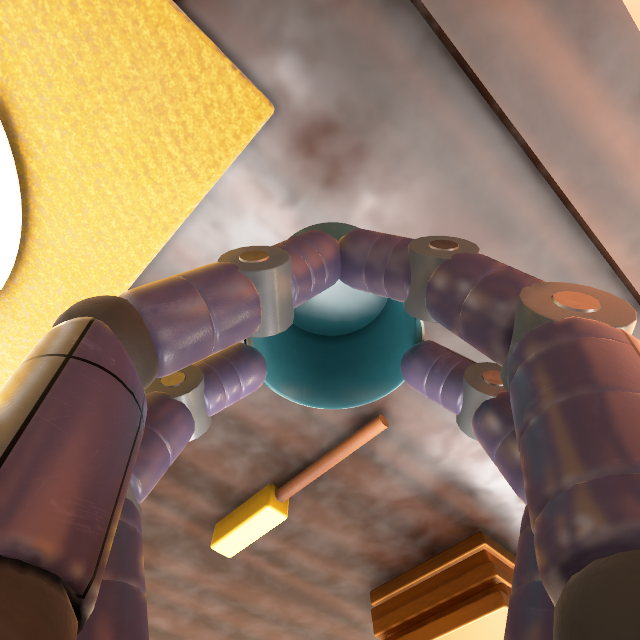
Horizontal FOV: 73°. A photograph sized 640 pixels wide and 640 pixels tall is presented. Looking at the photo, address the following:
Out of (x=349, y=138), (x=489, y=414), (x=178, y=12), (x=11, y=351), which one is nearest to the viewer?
(x=489, y=414)

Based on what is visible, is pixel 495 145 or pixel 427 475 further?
pixel 427 475

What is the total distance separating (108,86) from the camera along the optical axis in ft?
0.895

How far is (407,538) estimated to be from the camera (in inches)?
20.31

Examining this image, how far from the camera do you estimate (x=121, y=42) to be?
261mm

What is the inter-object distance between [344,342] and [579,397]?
156mm

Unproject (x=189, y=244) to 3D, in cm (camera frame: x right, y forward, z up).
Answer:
(-10.2, 33.6, 5.9)

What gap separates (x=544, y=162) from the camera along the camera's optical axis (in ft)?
0.943

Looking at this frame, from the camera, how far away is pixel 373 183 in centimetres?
31.4

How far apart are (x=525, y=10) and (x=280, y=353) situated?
243 millimetres

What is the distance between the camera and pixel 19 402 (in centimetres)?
6.0

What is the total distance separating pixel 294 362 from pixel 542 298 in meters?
0.127

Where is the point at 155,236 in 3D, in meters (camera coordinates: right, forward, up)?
(-0.123, 0.321, 0.063)

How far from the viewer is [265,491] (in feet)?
1.510

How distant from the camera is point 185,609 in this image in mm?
593

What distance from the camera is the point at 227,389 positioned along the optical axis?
147mm

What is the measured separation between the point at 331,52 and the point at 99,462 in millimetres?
290

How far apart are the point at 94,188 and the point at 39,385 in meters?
0.287

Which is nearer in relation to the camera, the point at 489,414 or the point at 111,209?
the point at 489,414

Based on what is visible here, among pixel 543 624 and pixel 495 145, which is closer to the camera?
pixel 543 624

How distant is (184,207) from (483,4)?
226 millimetres

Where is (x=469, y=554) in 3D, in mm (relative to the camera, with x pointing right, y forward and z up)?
(175, 502, -275)

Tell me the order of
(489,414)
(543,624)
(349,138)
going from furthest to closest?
1. (349,138)
2. (489,414)
3. (543,624)
